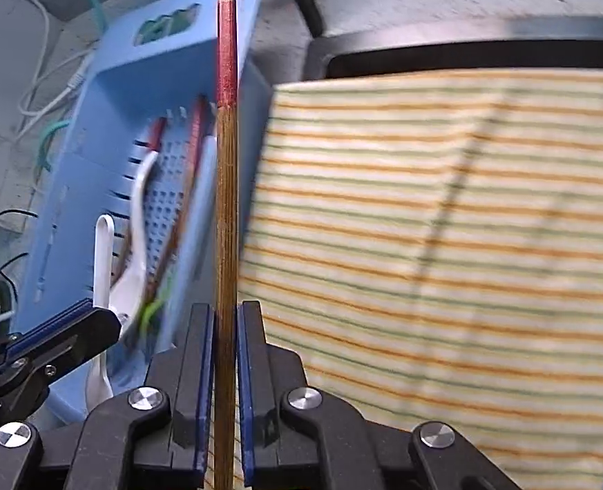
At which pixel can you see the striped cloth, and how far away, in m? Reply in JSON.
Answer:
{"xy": [499, 222], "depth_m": 0.194}

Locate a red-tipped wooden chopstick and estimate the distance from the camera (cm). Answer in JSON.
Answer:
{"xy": [226, 208], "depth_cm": 11.9}

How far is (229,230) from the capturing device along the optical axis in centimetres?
12.0

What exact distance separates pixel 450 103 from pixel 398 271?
95 mm

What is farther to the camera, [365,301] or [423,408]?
[365,301]

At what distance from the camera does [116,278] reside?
13.45 inches

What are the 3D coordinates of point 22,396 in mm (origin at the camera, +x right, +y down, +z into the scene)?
(-101, 61, 128)

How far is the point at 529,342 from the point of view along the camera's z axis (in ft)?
0.58

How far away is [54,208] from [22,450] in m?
0.30

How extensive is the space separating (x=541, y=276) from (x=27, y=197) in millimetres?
556

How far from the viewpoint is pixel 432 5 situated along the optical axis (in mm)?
277

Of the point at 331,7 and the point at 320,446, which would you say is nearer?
the point at 320,446

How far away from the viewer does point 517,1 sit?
24.4cm

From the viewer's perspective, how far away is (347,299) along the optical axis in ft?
0.73

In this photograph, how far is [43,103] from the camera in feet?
1.57

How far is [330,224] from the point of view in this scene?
0.775 ft

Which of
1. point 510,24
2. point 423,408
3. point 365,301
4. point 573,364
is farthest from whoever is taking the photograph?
point 510,24

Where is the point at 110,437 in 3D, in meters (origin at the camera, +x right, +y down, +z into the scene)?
(-0.033, 0.036, 0.066)

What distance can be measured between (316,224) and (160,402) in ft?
0.56

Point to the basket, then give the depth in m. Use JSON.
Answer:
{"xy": [78, 222], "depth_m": 0.325}
